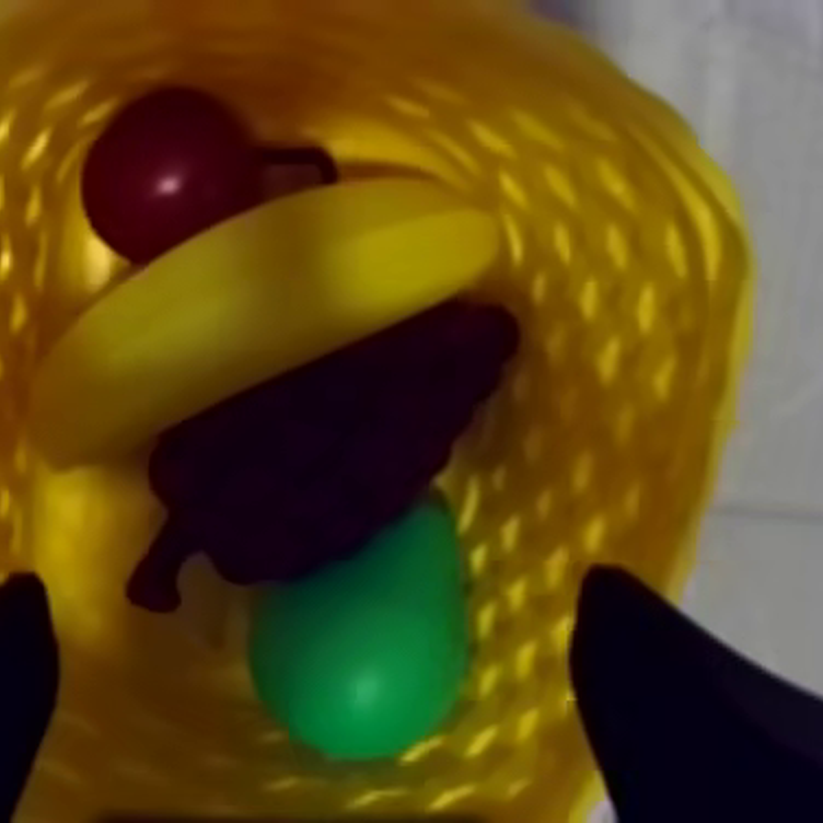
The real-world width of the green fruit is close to 6.3 centimetres.
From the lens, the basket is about 18.8 centimetres away.
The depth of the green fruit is 22.0 centimetres.
